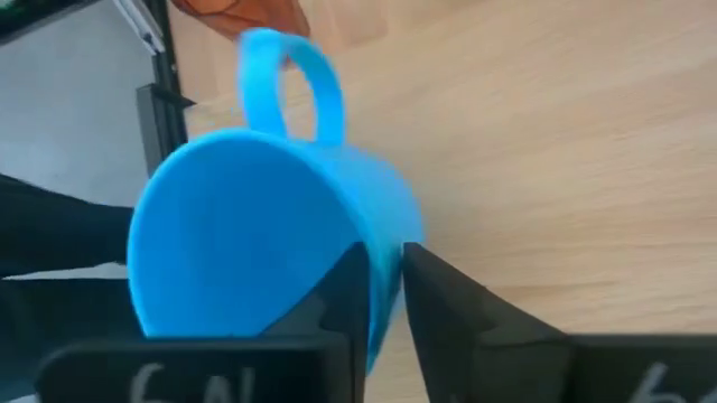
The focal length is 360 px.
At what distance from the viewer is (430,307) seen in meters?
0.078

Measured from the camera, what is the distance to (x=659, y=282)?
28.0 centimetres

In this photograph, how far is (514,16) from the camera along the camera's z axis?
320 millimetres

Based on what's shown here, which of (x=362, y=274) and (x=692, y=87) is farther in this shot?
(x=692, y=87)

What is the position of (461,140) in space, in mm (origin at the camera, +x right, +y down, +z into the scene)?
(93, -56, 323)

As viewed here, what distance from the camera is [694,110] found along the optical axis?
283mm

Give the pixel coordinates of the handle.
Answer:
[292,77]

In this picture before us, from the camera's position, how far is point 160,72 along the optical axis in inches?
15.72

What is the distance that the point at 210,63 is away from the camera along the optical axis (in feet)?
1.296

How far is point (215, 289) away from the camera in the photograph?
131mm

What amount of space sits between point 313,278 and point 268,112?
0.074 m

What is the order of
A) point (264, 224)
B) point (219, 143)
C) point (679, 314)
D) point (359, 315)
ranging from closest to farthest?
point (359, 315) → point (219, 143) → point (264, 224) → point (679, 314)

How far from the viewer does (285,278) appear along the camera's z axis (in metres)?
0.149

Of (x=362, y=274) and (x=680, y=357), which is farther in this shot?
(x=362, y=274)

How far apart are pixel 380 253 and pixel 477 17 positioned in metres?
0.317

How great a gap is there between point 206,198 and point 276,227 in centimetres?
3.1

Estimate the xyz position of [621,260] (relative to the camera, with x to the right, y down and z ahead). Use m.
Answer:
(0.212, 0.046, 0.287)
